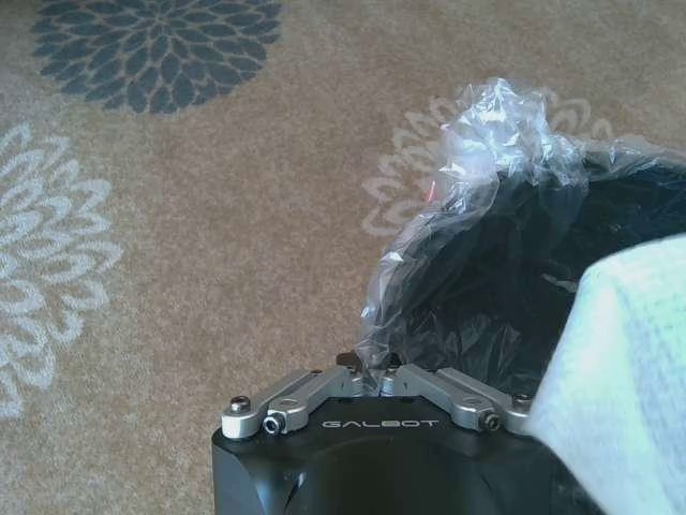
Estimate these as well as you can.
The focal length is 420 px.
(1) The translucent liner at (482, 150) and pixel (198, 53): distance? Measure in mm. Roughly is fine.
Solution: 594
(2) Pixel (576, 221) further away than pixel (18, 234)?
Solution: Nope.
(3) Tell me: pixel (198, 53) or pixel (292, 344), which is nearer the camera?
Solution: pixel (292, 344)
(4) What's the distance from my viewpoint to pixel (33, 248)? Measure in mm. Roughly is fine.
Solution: 506
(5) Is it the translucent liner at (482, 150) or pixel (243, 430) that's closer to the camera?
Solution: pixel (243, 430)
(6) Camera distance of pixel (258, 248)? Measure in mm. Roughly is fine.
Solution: 523
